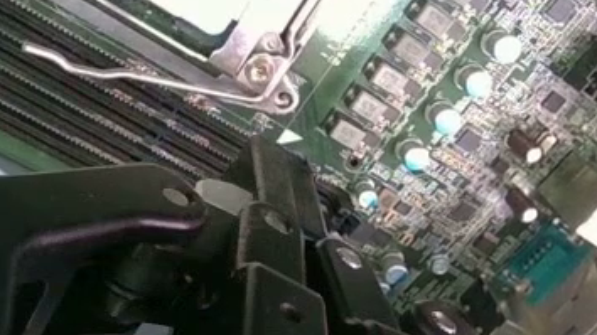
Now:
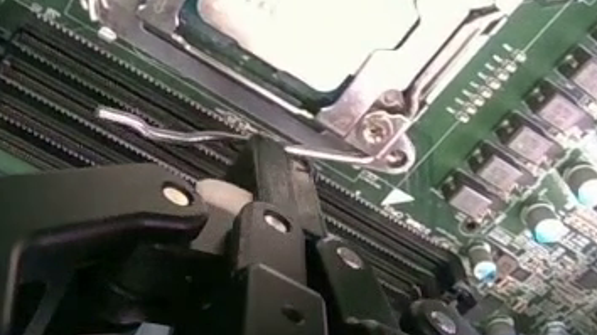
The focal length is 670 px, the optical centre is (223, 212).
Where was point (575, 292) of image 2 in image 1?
[452, 224]
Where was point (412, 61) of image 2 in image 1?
[284, 8]
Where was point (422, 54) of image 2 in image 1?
[292, 2]
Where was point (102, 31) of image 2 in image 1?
out of view
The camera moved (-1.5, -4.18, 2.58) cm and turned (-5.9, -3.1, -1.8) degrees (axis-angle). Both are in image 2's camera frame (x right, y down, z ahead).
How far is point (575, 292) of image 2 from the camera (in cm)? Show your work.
Match in image 1: (452, 224)
Lens distortion: small
With the camera's turn undone = (452, 224) rotated by (5.9, 3.1, 1.8) degrees = (495, 162)
Parallax in y = 162 - 292 = -130 px
Pixels from centre = 162 - 212 = -50 px
Depth = (focal length × move down - pixels from centre × move ahead) / parallax = (670 × (-4.18) - (-50) × 2.58) / (-130) = (-2800.6 - (-129)) / (-130) = -2671.6 / (-130) = 20.6 cm
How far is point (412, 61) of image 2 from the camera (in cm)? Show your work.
Match in image 1: (284, 8)
Lens distortion: small
With the camera's turn undone = (284, 8) rotated by (5.9, 3.1, 1.8) degrees = (332, -69)
Parallax in y = -69 - 61 = -130 px
Pixels from centre = -69 - 212 = -281 px
Depth = (focal length × move down - pixels from centre × move ahead) / parallax = (670 × (-4.18) - (-281) × 2.58) / (-130) = (-2800.6 - (-724.98)) / (-130) = -2075.62 / (-130) = 16.0 cm
